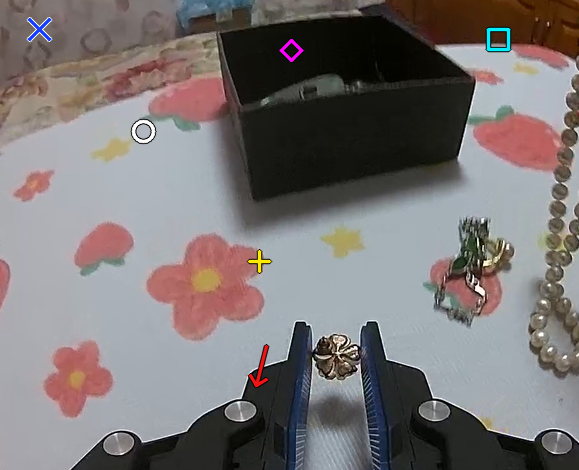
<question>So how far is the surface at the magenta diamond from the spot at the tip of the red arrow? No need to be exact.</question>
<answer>25 cm.</answer>
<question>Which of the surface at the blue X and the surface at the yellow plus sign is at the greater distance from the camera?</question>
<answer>The surface at the blue X.</answer>
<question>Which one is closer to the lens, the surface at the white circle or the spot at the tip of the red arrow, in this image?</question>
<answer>The spot at the tip of the red arrow.</answer>
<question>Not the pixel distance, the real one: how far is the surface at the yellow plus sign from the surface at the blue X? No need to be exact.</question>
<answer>210 cm.</answer>
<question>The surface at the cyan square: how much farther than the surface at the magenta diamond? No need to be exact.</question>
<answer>107 cm.</answer>
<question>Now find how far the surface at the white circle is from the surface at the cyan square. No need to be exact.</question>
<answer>161 cm.</answer>
